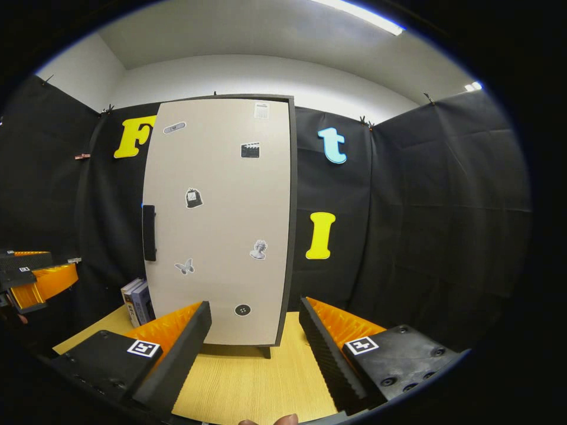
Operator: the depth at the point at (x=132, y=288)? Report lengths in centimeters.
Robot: 49
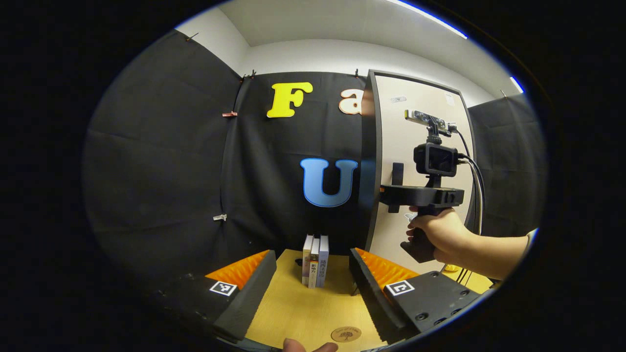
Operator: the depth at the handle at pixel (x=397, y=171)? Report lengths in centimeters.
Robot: 36
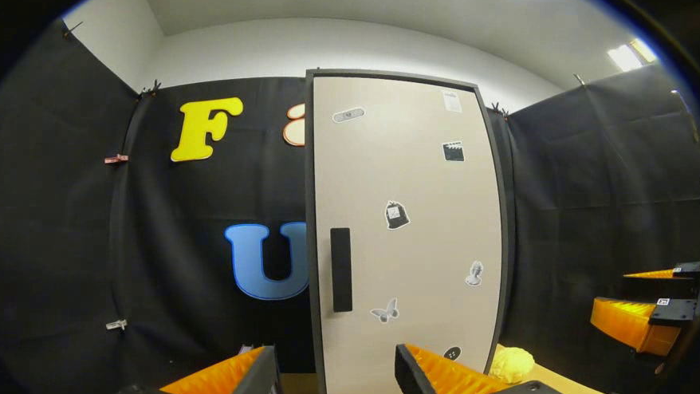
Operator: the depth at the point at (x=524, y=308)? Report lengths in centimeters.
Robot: 87
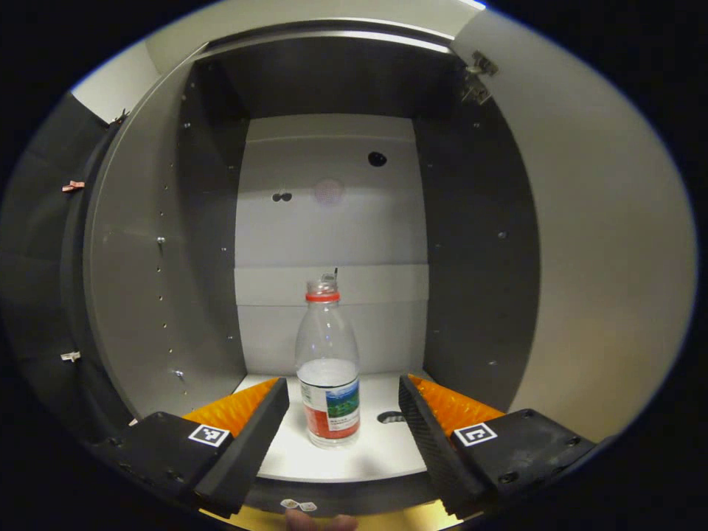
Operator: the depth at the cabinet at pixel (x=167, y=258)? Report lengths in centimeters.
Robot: 19
